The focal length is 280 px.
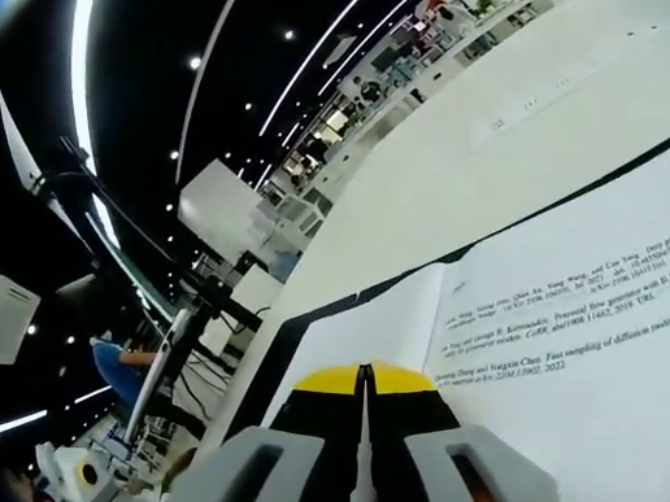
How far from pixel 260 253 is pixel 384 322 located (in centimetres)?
425.5

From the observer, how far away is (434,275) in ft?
0.518

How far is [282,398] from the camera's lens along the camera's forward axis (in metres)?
0.230

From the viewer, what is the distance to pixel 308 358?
0.243m

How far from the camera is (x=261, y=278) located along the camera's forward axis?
210.3cm

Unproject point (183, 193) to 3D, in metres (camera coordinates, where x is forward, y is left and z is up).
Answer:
(4.078, 2.576, 0.942)

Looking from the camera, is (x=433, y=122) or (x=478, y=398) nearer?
(x=478, y=398)

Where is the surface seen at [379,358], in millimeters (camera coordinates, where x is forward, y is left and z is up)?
(153, -26, -64)

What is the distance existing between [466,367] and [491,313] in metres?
0.027

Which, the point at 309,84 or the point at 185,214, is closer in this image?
the point at 185,214

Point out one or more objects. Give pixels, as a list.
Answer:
- printed page (609,318)

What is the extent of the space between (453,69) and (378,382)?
7.106 feet

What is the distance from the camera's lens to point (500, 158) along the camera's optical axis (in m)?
0.188

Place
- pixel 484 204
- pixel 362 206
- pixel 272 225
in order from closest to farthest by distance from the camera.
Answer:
pixel 484 204 → pixel 362 206 → pixel 272 225

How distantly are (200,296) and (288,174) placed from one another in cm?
496.7

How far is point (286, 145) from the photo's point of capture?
5.327 meters

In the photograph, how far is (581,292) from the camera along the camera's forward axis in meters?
0.068

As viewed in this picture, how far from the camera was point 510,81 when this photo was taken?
272mm
